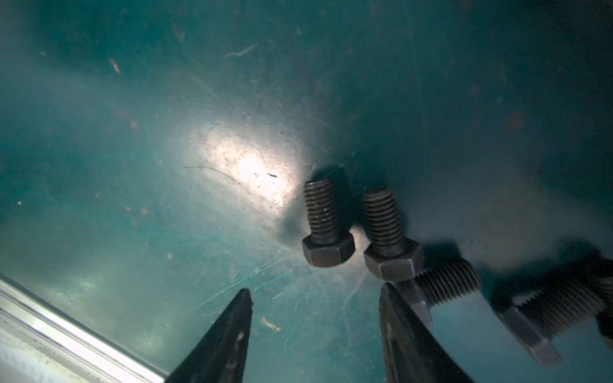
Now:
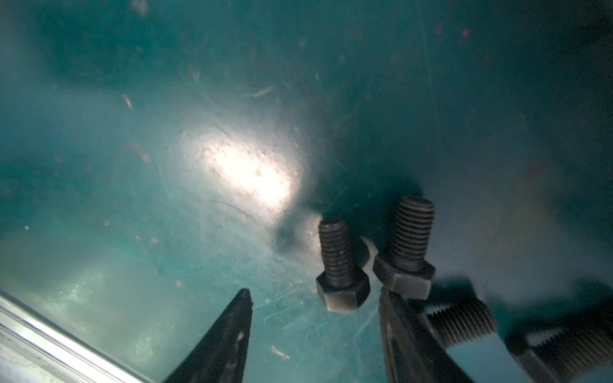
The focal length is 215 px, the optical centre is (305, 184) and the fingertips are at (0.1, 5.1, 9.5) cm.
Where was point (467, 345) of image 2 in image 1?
[452, 303]
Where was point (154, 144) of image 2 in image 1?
[141, 110]
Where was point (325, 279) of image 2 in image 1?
[310, 238]
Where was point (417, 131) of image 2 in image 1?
[398, 86]
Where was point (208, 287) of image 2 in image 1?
[198, 258]
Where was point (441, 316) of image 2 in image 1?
[427, 276]
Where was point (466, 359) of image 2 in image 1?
[451, 316]
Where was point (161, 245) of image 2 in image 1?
[151, 216]
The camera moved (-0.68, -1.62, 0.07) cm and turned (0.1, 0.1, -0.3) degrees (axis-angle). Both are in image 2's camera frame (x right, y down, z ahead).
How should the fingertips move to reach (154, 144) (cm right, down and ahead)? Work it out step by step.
Match in image 1: (141, 110)
Lens distortion: small
Without the rotation = (141, 110) rotated by (-0.1, -0.1, 0.3) degrees = (141, 109)
Disparity in y = 109 - 144 = -35 px
Pixels from centre = 109 - 184 = -75 px
Depth = (focal length * move down - pixels from centre * move ahead) / disparity = (215 * (-1.62) - (-75) * 0.07) / (-35) = (-348.3 - (-5.25)) / (-35) = -343.05 / (-35) = 9.8 cm
Right of the camera = (x - centre x) * depth / focal length = (154 - 305) * 9.8 / 215 = -6.9 cm
Down from the camera = (y - centre y) * depth / focal length = (144 - 184) * 9.8 / 215 = -1.8 cm
From the fingertips = (right, down, depth) - fingertips = (-6.9, -1.8, 9.8) - (0.1, 5.1, 9.5) = (-7.0, -6.9, 0.3) cm
Between the fingers? no
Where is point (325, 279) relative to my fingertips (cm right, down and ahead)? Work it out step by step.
Match in image 1: (310, 238)
Lens distortion: small
Without the rotation = (310, 238) rotated by (-0.1, -0.1, 0.3) degrees = (309, 238)
Disparity in y = 238 - 279 = -41 px
Pixels from centre = 238 - 184 = 54 px
Depth = (focal length * move down - pixels from centre * move ahead) / disparity = (215 * (-1.62) - 54 * 0.07) / (-41) = (-348.3 - 3.78) / (-41) = -352.08 / (-41) = 8.6 cm
Right of the camera ≈ 0.8 cm
Down from the camera ≈ 3.5 cm
From the fingertips = (right, down, depth) - fingertips = (0.8, 3.5, 8.6) - (0.1, 5.1, 9.5) = (0.7, -1.6, -0.9) cm
Between the fingers? maybe
